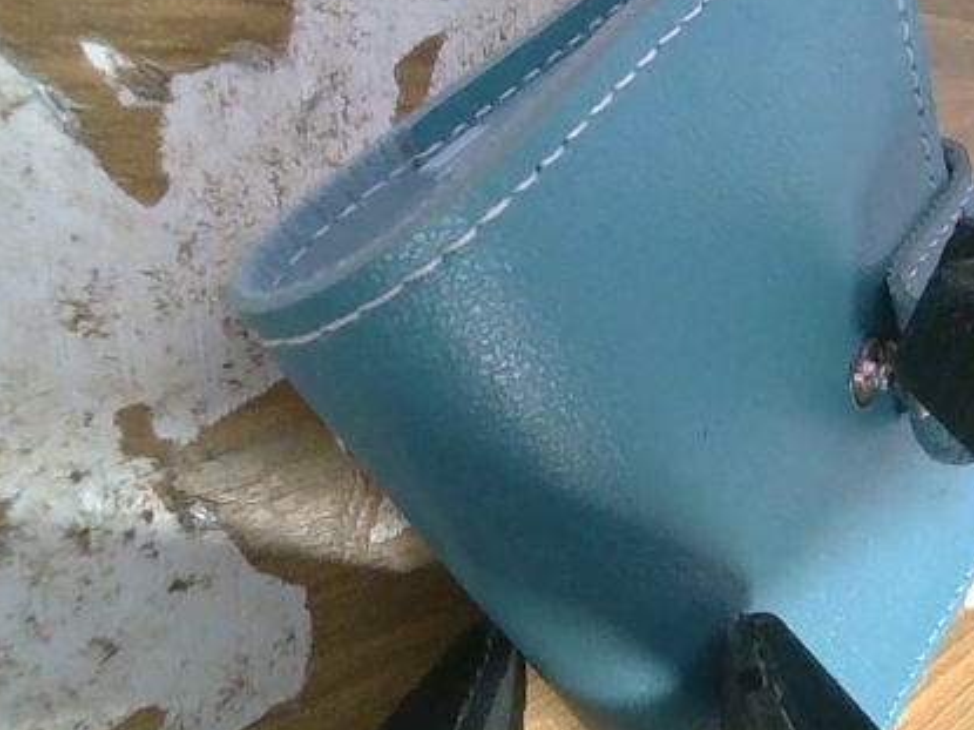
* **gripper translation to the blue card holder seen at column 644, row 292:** 2 millimeters right, then 44 millimeters up, then 3 millimeters back
